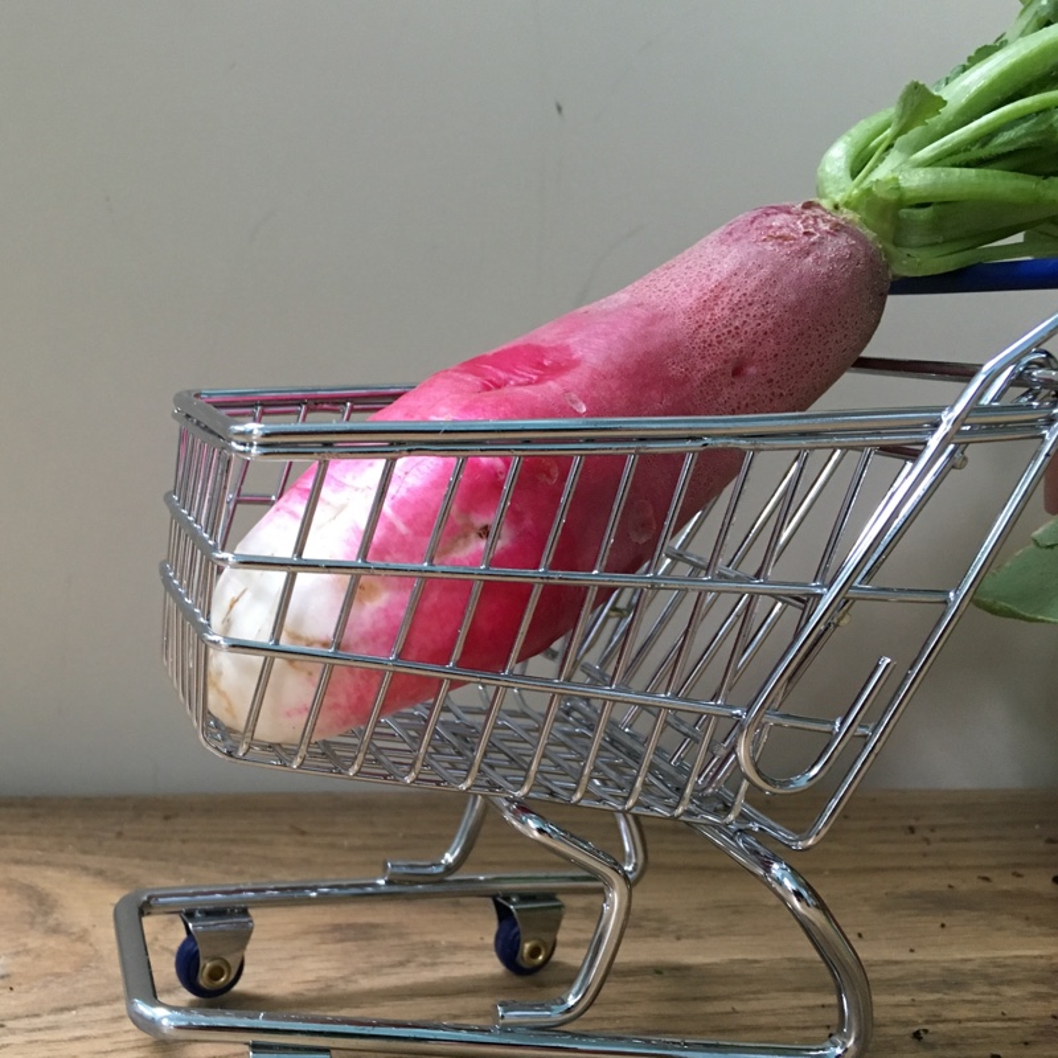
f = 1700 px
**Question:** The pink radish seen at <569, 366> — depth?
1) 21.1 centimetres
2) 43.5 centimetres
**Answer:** 1

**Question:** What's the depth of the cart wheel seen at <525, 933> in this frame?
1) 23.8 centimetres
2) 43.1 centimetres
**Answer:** 1

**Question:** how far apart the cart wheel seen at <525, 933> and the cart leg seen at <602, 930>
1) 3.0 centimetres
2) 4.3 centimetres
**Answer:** 1

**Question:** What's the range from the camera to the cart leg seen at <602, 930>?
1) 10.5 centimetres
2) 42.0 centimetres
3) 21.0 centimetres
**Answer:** 3

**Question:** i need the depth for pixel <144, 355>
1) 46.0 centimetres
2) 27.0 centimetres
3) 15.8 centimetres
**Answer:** 2

